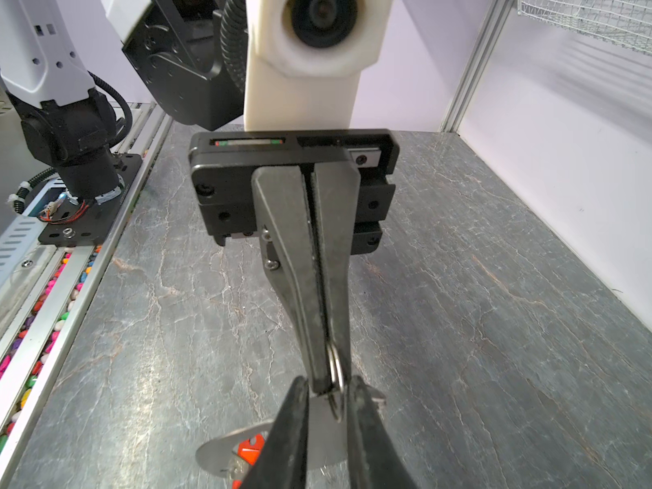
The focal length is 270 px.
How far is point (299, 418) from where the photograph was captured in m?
0.077

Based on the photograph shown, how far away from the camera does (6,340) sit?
27.7 cm

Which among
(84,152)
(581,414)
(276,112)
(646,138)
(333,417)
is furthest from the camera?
(646,138)

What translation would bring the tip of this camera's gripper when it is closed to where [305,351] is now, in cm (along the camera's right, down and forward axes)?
(-0.6, -1.1, 0.5)

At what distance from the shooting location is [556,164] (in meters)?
0.516

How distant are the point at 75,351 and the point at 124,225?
18.2cm

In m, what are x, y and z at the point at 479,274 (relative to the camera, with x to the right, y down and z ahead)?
(0.226, 0.040, 0.407)

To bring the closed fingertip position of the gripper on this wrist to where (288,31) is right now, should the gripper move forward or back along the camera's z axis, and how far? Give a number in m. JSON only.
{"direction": "back", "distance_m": 0.022}

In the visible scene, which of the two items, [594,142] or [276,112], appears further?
[594,142]

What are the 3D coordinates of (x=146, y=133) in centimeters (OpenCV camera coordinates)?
(-36.3, -21.0, 54.8)

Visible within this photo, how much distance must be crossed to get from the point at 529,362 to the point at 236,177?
0.379 m

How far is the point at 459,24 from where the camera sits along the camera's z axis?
617 mm

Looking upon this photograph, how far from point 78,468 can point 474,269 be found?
1.558ft

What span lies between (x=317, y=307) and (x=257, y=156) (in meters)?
0.064

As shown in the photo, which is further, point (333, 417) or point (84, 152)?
point (84, 152)

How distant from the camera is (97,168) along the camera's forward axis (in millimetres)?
370

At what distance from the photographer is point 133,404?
25.2cm

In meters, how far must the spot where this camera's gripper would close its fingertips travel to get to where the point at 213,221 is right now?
0.091

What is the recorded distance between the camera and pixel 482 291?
15.22 inches

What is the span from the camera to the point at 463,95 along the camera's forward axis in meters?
0.705

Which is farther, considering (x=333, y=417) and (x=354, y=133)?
(x=354, y=133)

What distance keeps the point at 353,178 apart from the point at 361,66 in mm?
41

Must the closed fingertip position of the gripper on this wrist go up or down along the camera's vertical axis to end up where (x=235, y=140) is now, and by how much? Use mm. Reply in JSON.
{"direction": "up", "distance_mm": 91}

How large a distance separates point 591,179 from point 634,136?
7.5 centimetres

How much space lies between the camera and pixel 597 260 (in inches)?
17.90

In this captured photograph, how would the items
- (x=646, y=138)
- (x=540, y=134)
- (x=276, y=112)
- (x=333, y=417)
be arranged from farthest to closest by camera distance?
(x=540, y=134), (x=646, y=138), (x=276, y=112), (x=333, y=417)

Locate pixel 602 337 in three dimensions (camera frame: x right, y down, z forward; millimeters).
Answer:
(360, 113, 361)
